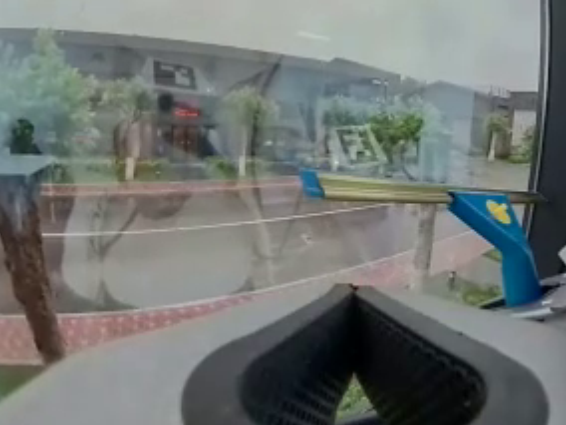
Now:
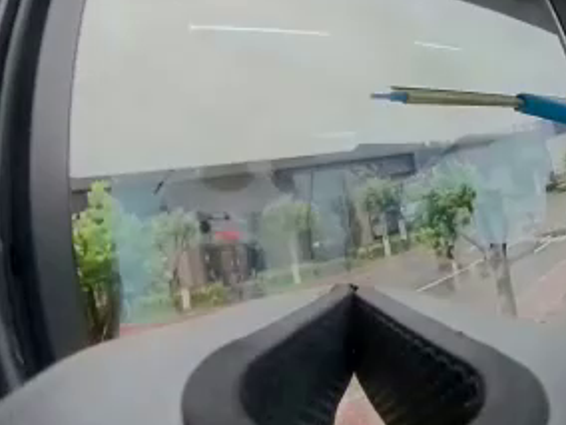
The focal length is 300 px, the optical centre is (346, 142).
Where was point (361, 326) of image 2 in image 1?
on the gripper
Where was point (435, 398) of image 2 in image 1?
on the gripper
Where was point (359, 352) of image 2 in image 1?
on the gripper
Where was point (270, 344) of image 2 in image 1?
on the gripper
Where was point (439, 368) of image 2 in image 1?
on the gripper
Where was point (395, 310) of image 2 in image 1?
on the gripper
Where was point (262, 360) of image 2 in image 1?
on the gripper
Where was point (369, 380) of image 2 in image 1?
on the gripper
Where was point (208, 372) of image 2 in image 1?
on the gripper
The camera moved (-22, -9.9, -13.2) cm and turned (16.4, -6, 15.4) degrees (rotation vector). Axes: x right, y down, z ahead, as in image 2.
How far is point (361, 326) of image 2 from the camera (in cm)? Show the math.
Match in image 1: it moves with the camera, so can't triangulate
Estimated depth ≈ 9.4 cm
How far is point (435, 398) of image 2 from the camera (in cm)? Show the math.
Match in image 1: it moves with the camera, so can't triangulate
Estimated depth ≈ 6.3 cm
